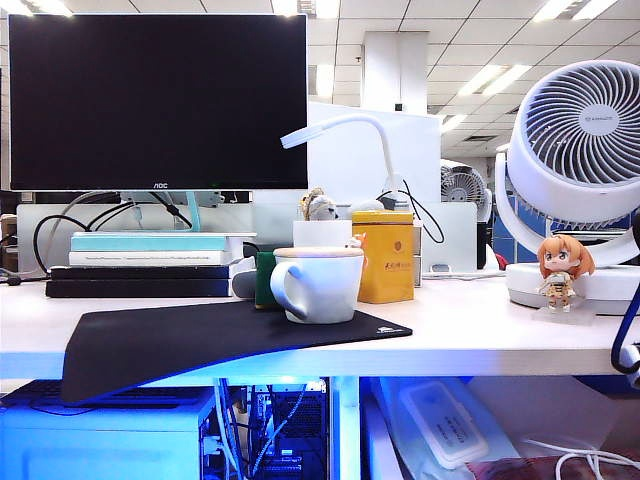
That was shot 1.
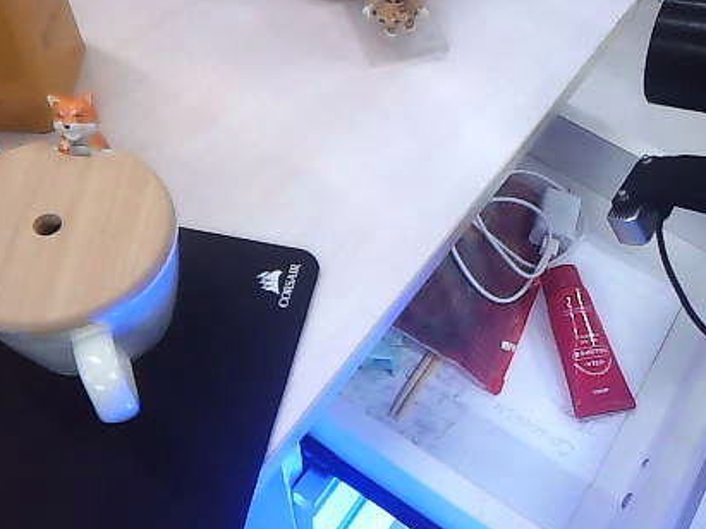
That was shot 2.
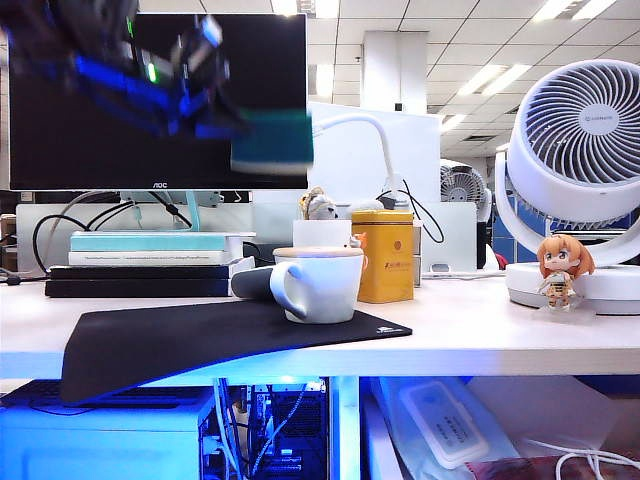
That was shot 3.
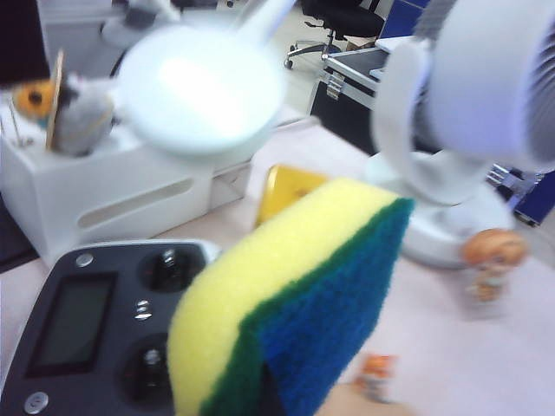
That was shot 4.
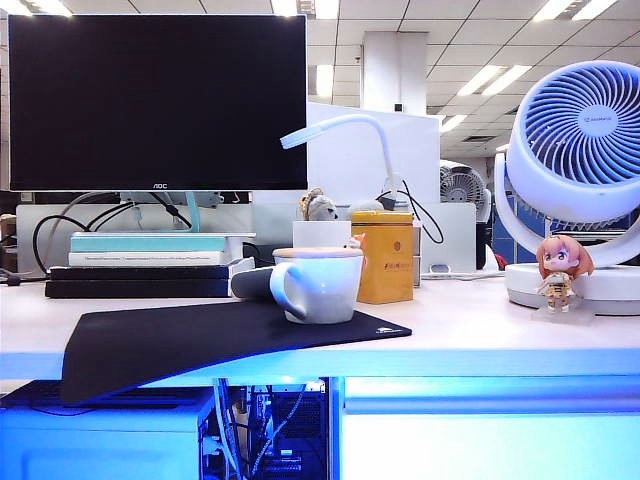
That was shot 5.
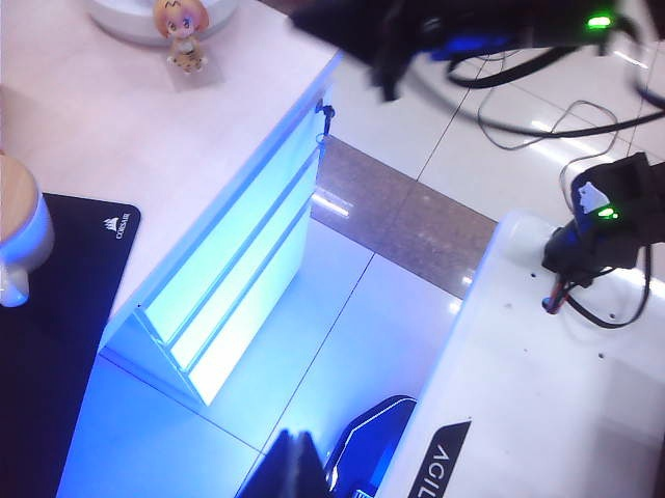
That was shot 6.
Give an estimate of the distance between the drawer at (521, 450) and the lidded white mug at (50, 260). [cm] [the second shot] 36.1cm.
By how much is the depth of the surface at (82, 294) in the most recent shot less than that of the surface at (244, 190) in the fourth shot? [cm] 7.1cm.
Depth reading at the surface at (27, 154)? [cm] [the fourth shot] 30.3cm.
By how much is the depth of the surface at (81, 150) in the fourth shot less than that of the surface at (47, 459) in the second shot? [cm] 8.0cm.
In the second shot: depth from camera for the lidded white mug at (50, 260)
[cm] 36.0cm.
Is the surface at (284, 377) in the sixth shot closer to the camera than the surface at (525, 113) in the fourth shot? No.
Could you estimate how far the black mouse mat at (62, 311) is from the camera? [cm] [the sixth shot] 43.2cm.
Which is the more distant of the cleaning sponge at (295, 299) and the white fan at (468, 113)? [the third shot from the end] The white fan.
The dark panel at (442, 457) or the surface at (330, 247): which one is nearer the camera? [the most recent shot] The dark panel at (442, 457).
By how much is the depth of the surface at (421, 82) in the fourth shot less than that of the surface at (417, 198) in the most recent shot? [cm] 104.4cm.
